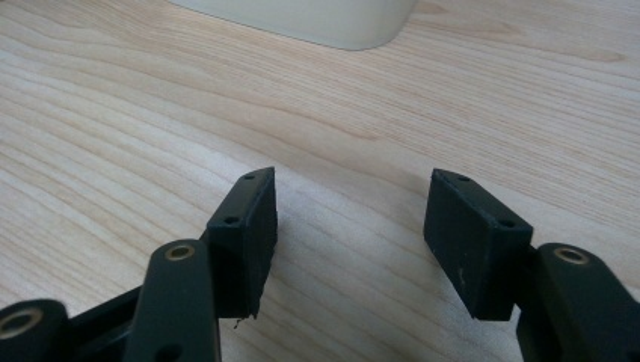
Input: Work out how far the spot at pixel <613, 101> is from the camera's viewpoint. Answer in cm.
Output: 13.7 cm
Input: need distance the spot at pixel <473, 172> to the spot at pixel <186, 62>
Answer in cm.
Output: 13.3 cm
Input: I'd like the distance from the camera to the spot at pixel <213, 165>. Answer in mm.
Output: 123 mm
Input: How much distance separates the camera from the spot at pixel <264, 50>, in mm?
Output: 155 mm
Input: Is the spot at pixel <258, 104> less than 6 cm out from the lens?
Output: nope
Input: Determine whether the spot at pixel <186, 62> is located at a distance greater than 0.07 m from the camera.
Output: yep
